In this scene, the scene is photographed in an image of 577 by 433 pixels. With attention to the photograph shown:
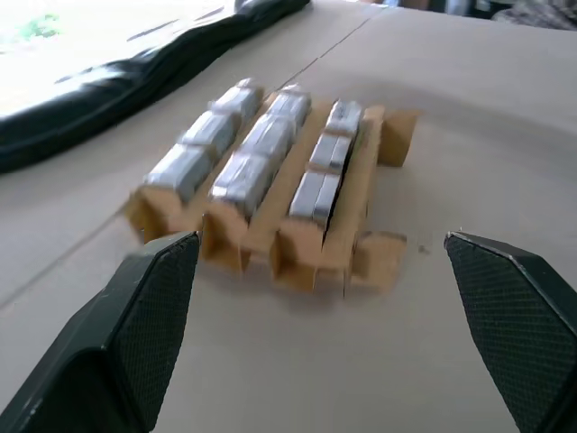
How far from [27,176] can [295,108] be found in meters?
0.223

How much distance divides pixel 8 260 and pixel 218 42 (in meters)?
0.363

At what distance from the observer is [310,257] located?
198 millimetres

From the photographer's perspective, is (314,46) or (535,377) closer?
(535,377)

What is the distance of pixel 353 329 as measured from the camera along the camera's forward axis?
7.41 inches

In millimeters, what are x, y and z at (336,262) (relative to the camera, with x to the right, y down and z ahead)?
(24, 22, 181)

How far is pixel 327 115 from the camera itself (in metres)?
0.286

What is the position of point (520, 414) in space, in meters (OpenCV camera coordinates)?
(0.046, 0.039, 0.069)

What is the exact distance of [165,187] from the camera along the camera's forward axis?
206 mm

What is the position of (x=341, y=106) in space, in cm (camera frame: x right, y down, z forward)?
(4.1, -8.8, 28.1)

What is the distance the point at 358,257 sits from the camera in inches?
7.62

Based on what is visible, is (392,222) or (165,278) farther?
(392,222)

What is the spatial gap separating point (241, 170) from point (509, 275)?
6.21 inches

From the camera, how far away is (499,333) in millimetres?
77

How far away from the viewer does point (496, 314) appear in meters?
0.078

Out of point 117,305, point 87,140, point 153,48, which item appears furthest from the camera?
point 153,48

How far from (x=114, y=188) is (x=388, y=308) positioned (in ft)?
0.719

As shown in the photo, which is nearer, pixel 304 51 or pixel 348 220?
pixel 348 220

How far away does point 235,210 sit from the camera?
19.5 cm

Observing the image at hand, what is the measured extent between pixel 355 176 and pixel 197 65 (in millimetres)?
304

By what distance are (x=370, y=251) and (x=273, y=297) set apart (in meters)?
0.061

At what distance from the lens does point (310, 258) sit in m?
0.198

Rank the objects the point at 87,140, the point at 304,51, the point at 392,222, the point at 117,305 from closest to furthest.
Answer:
the point at 117,305 < the point at 392,222 < the point at 87,140 < the point at 304,51
